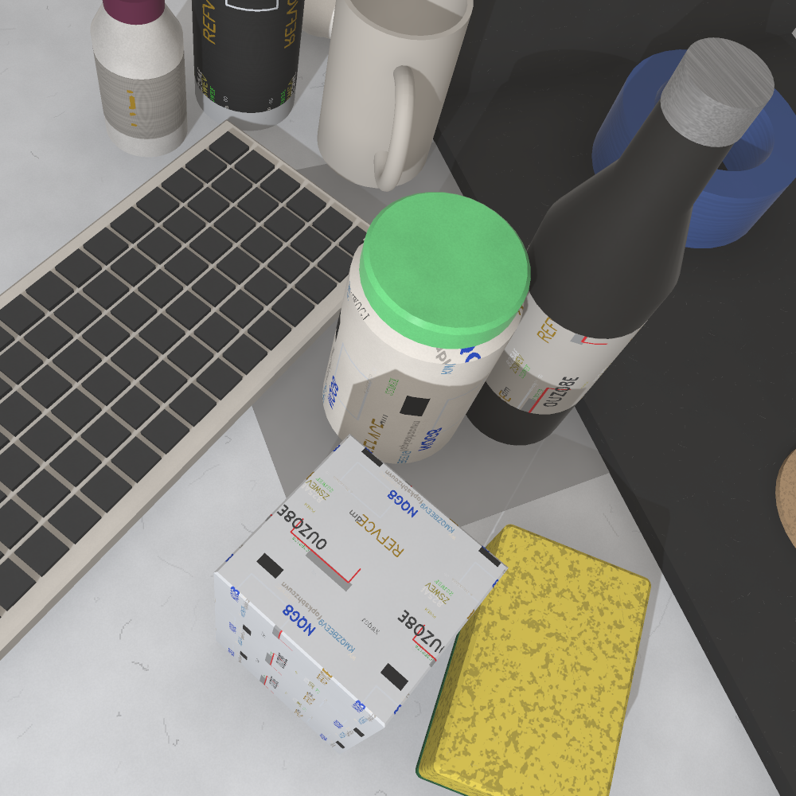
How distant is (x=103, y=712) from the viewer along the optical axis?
370mm

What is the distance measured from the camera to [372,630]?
285mm

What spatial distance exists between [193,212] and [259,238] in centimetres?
3.9

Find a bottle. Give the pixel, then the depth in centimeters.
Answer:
(618, 244), 32.1 centimeters

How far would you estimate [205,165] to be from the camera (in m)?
0.48

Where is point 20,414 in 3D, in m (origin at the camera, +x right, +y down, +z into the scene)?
(-0.176, 0.008, 0.403)

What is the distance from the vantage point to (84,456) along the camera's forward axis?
399 millimetres

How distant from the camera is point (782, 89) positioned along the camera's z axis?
611mm

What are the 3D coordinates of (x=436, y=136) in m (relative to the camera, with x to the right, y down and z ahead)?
(0.024, -0.164, 0.541)

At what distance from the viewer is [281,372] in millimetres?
449

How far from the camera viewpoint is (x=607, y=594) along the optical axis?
0.39 m

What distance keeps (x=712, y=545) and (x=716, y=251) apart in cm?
19.2

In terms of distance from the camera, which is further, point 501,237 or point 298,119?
point 298,119

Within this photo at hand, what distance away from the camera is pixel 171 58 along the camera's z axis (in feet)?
1.47

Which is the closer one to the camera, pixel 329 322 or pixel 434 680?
pixel 434 680

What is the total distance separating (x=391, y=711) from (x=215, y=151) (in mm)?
338

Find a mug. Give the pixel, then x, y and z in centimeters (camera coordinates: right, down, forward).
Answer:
(376, 80), at (-1.1, -16.4, 44.8)

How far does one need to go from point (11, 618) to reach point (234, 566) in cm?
14.1
